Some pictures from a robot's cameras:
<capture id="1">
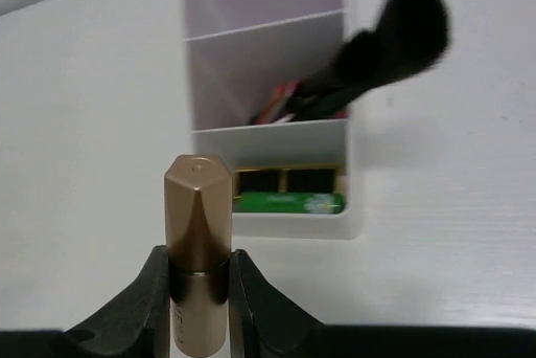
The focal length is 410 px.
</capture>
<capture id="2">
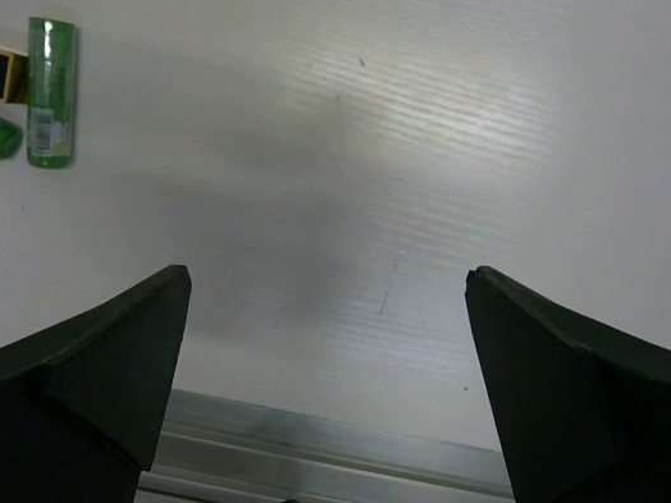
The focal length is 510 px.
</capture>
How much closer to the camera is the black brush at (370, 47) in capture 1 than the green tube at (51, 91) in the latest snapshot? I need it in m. 0.059 meters
